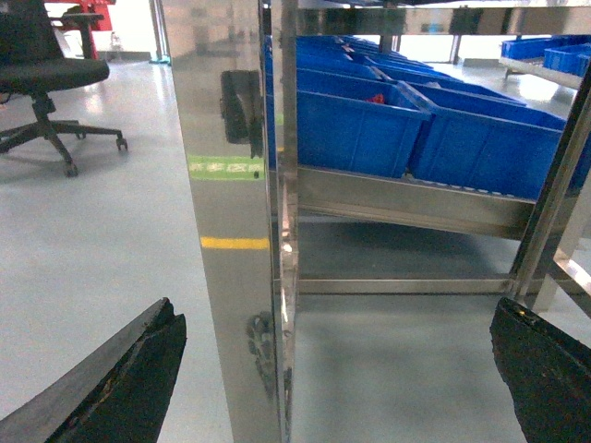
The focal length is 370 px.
At what distance from the camera does the point at [572, 253] appear? Tell me briefly.

76.4 cm or so.

checking depth order, the point at [346, 144] or the point at [561, 357] nearer the camera? Tell me briefly.

The point at [561, 357], I think.

For this image, determine the depth of the point at [480, 178]. Tell me briefly.

88.0 cm from the camera.

Calculate the distance from the point at [465, 219] to the point at [346, 144]. Answer in a sentence.

I'd say 33.4 cm.

Find out if the point at [527, 236] is farther than 110 cm from the camera
Yes or no?

no

